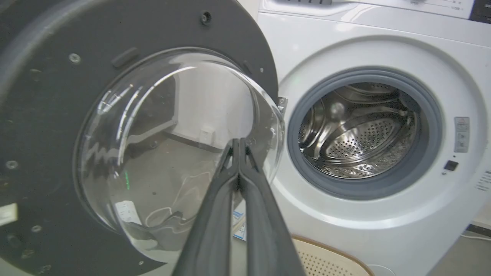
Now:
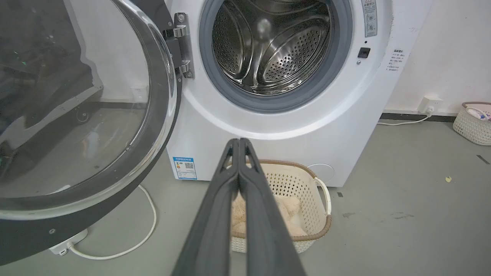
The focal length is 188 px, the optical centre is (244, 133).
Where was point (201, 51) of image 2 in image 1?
[288, 128]
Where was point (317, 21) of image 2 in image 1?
[392, 115]
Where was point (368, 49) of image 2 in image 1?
[456, 163]
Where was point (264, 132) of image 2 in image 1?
[326, 214]
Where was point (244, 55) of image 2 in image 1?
[312, 128]
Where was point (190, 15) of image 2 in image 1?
[290, 99]
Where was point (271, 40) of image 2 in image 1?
[343, 122]
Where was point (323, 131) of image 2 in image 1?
[392, 232]
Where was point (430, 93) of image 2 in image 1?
out of view
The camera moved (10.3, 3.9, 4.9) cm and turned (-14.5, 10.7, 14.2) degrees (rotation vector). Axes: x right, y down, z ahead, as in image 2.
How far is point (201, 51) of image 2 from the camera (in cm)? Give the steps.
Match in image 1: (288, 128)
Lens distortion: small
With the camera's turn undone = (288, 128) rotated by (14.5, -10.7, -14.2) degrees = (245, 73)
Parallax in x = 245 - 201 = 44 px
Pixels from centre = 245 - 244 = 1 px
Depth = (focal length · move right - pixels from centre · move ahead) / parallax = (188 · 10.3 - 1 · 4.9) / 44 = (1936.4 - 4.9) / 44 = 1931.5 / 44 = 43.9 cm
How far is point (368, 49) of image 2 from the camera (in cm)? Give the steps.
Match in image 1: (456, 163)
Lens distortion: too large to triangulate
Estimated depth ≈ 41.0 cm
